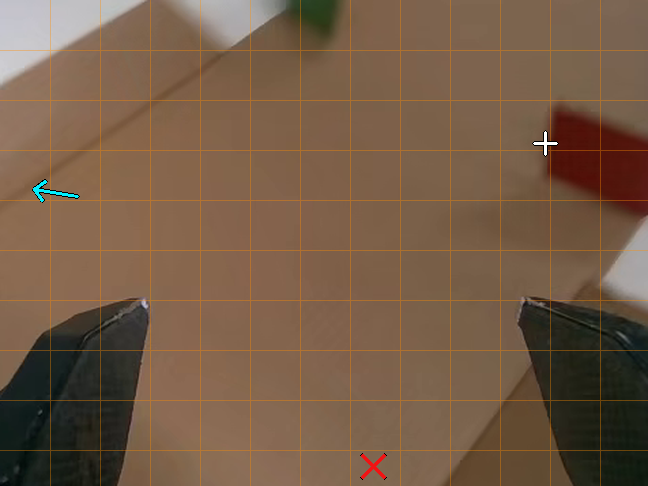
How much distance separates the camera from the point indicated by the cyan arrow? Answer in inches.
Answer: 9.0 inches
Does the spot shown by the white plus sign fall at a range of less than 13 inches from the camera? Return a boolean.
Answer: true
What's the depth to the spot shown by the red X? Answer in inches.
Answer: 7.0 inches
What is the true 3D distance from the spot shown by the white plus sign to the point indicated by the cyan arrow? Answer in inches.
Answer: 9.1 inches
